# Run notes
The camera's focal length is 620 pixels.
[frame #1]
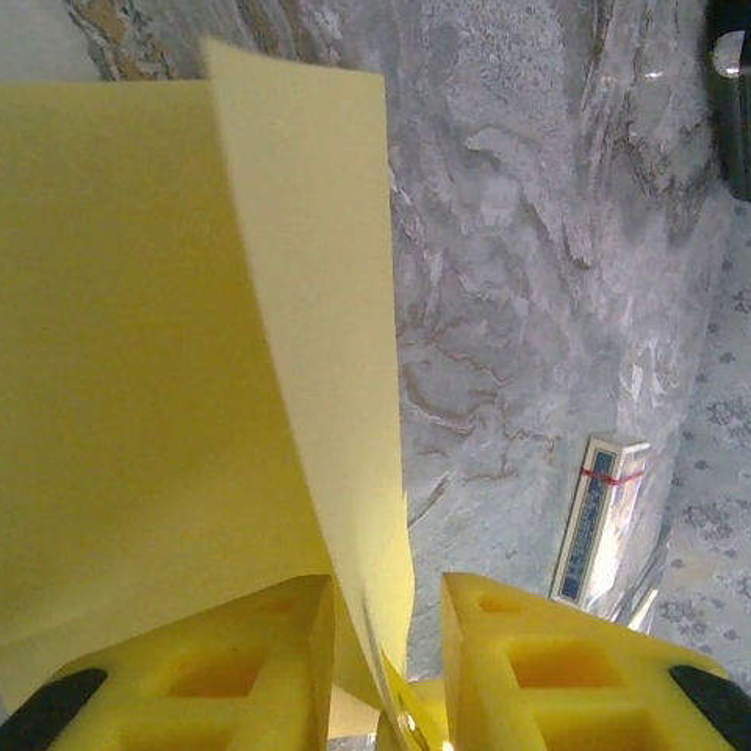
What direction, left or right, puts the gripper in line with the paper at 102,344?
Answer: left
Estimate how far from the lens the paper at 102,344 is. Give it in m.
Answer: 0.088
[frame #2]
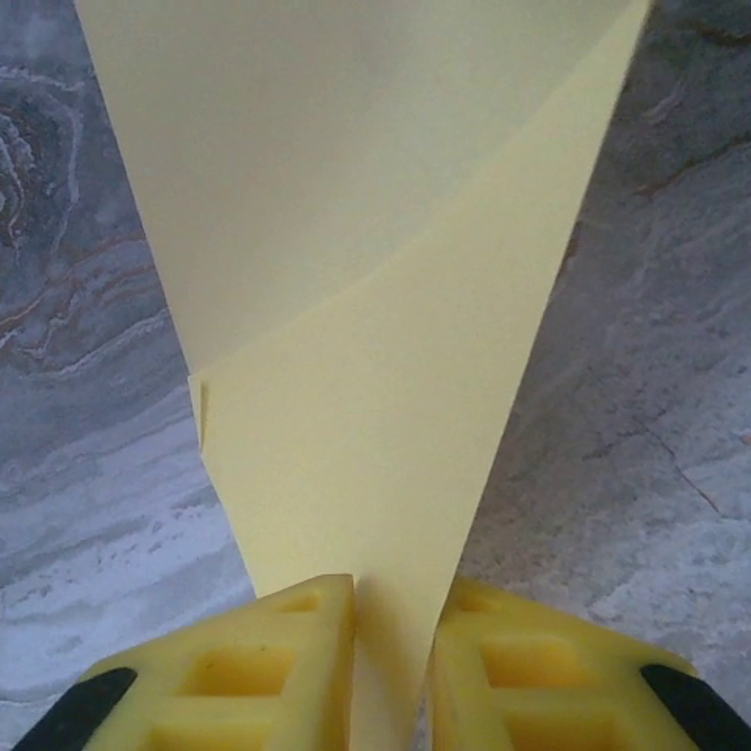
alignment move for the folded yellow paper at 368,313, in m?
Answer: left: 0.003; up: 0.034
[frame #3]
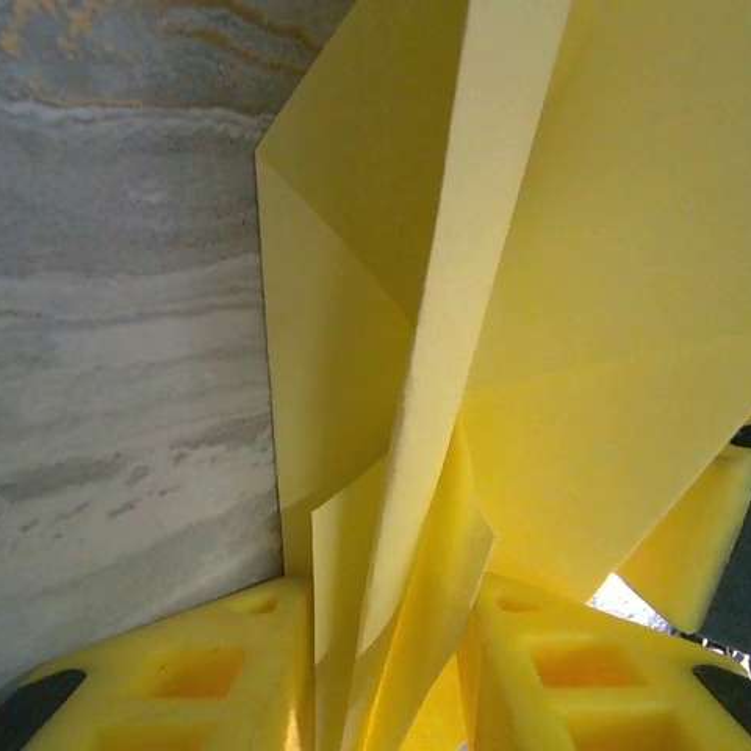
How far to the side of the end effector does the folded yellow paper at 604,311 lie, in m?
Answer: right: 0.025
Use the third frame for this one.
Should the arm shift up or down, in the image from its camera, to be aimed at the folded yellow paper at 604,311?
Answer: up
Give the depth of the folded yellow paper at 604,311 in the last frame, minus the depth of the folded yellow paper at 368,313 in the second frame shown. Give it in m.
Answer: -0.041
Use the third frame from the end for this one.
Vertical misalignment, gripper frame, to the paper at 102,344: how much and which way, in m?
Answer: up: 0.038
